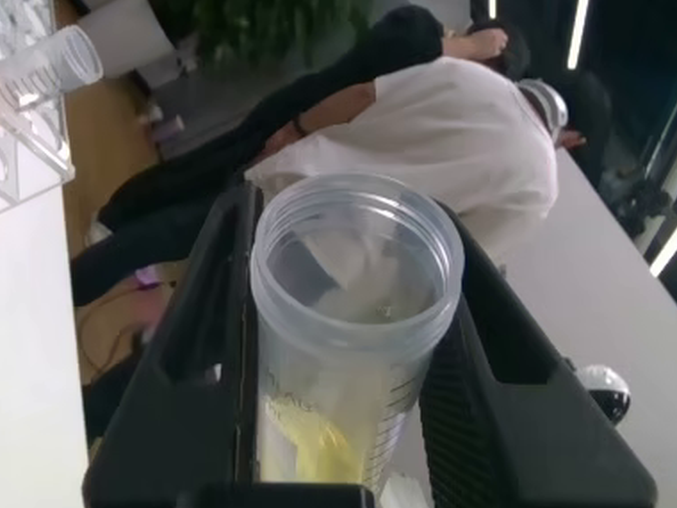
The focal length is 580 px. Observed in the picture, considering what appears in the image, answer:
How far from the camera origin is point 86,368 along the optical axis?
168.3 centimetres

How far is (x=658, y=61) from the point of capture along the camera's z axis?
4.542 m

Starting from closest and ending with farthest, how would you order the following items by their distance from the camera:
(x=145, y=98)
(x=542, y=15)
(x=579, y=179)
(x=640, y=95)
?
(x=579, y=179) → (x=145, y=98) → (x=640, y=95) → (x=542, y=15)

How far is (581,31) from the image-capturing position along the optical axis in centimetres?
514.1

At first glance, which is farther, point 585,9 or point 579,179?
point 585,9

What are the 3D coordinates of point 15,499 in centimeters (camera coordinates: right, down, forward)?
(-16.6, 12.6, 28.5)

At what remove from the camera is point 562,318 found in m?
2.914

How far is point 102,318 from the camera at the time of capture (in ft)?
6.245

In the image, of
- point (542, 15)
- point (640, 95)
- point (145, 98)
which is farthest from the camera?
point (542, 15)

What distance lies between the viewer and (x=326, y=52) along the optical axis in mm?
3295

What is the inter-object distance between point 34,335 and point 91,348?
1.542 metres

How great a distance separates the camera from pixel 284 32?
9.944ft

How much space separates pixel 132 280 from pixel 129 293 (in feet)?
0.314

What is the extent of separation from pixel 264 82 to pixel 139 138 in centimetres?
80.3

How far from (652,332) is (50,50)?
3.023m

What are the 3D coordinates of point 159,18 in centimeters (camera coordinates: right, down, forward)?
(-91.8, -120.7, 284.9)

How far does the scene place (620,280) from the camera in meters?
2.941

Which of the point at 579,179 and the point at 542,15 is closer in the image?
the point at 579,179

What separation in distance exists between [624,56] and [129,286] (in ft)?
14.637

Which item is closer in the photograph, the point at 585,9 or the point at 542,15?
the point at 585,9

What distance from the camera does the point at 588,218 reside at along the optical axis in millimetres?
3107

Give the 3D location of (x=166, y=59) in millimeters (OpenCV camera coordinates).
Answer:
(-1033, -1168, 3355)

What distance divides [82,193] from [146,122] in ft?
4.192
